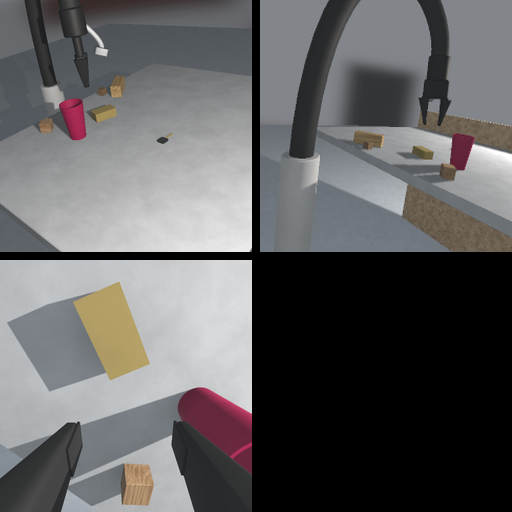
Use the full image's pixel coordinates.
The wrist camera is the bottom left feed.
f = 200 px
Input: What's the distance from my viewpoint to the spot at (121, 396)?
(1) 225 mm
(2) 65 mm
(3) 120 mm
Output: 1
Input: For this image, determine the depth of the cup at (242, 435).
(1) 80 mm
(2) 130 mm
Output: 2
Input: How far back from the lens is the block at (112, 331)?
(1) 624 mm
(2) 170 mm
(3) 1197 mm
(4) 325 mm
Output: 2
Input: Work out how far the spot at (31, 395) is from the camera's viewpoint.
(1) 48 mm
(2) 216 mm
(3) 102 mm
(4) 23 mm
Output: 2
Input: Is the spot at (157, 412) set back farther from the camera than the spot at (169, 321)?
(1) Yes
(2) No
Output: 1
